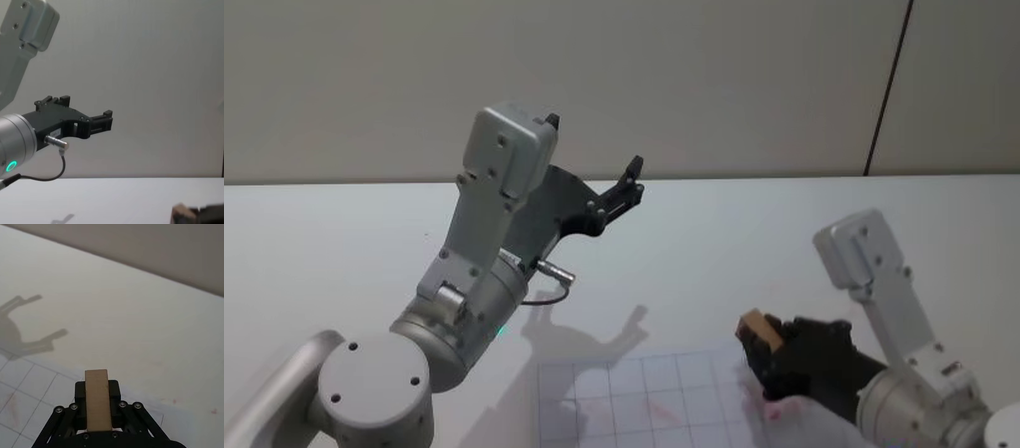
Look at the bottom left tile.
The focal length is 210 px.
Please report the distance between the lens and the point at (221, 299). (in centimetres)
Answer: 35.5 centimetres, roughly.
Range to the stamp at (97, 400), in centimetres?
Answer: Around 15.1 centimetres.
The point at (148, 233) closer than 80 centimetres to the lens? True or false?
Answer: true
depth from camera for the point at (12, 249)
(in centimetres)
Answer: Close to 38.8 centimetres.
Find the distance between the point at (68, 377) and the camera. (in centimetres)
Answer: Around 26.0 centimetres.
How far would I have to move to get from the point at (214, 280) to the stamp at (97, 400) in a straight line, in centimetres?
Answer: 31.0 centimetres
